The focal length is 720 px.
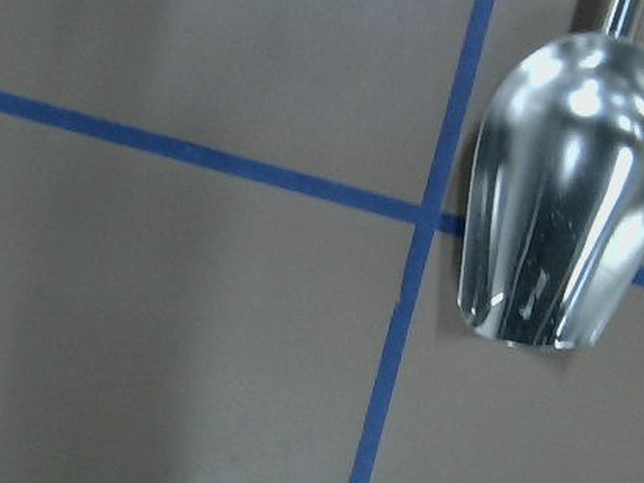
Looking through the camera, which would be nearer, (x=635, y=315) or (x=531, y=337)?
(x=531, y=337)

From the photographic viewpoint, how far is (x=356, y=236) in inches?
14.15

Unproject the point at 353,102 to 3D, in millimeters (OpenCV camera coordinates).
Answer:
(15, -69, 359)

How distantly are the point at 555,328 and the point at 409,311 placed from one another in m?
0.068

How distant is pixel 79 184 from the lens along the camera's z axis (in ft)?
1.137

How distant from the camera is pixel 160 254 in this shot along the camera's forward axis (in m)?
0.351

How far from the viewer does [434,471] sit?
364mm

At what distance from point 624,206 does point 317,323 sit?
15.3 cm

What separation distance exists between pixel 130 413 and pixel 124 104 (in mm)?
150

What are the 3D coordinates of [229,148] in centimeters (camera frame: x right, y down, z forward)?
(-4.5, -4.6, 35.3)

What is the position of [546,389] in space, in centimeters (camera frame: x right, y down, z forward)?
(11.2, 7.4, 36.9)

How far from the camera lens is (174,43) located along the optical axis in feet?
1.149

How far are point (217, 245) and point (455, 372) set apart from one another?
134 mm

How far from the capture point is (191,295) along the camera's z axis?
0.352 m

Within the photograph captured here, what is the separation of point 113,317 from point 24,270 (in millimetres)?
48

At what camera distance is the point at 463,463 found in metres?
0.365

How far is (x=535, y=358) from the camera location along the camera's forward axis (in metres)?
0.368

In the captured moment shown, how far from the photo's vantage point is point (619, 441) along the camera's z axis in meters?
0.373

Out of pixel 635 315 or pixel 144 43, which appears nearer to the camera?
pixel 144 43

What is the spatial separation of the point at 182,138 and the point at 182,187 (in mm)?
24
